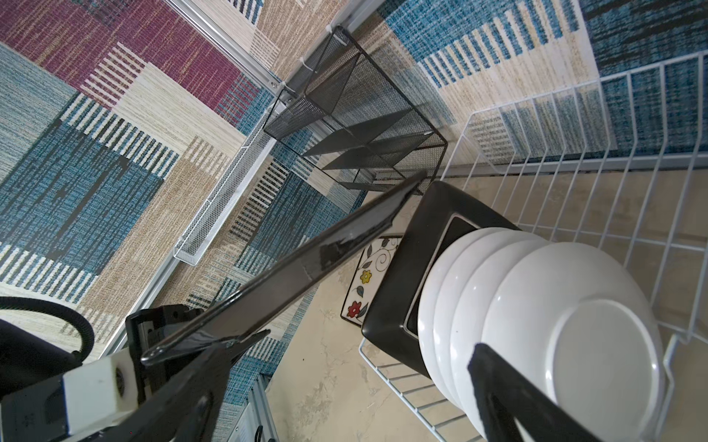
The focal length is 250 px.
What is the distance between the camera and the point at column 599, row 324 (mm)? 195 millimetres.
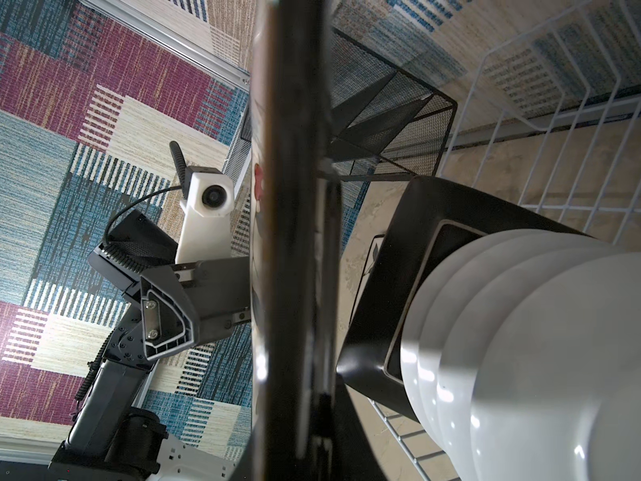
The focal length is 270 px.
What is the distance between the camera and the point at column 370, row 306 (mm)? 247 millimetres.
